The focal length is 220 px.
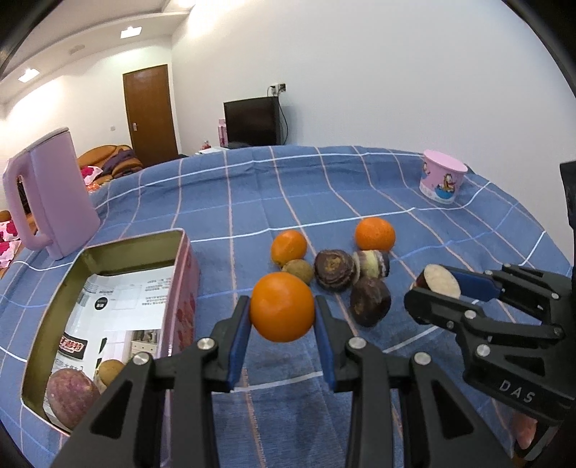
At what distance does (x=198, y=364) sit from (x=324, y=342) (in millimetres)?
49

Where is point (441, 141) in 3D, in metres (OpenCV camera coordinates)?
(0.770, -0.506, 0.765)

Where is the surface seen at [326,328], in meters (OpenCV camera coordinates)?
(0.019, 0.035, 0.089)

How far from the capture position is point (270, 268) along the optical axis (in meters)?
0.22

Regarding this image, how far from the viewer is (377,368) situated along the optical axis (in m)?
0.06

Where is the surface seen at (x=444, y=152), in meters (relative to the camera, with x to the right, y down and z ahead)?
(0.792, -0.453, 0.780)

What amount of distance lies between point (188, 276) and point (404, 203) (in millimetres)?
342

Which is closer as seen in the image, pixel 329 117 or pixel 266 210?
pixel 266 210

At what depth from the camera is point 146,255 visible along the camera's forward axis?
8.20 inches

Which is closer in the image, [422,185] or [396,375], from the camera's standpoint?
[396,375]

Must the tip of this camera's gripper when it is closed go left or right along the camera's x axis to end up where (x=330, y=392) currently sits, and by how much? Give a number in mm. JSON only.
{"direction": "right", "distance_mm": 32}

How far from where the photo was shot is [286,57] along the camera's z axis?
118.7 cm

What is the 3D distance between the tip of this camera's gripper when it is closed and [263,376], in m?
0.06

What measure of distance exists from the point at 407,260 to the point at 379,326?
0.10 meters

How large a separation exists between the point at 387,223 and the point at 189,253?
207 mm

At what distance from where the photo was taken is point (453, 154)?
0.74 metres

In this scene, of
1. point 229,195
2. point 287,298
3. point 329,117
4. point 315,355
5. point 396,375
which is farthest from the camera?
point 329,117

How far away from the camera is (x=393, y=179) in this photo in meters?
0.40

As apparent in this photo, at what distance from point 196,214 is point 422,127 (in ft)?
3.63

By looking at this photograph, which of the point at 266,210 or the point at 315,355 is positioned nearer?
the point at 315,355

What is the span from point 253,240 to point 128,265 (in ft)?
0.51

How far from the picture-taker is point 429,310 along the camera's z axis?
105mm

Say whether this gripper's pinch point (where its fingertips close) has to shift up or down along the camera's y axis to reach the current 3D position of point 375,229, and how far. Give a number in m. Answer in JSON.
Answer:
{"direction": "up", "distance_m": 0.052}

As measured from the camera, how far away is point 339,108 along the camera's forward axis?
113.5 centimetres

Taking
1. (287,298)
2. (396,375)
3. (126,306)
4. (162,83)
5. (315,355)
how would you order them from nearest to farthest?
(396,375), (287,298), (315,355), (126,306), (162,83)

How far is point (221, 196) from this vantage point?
0.35 meters

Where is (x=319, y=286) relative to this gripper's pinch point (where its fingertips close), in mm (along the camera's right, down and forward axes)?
(35, 2, 68)
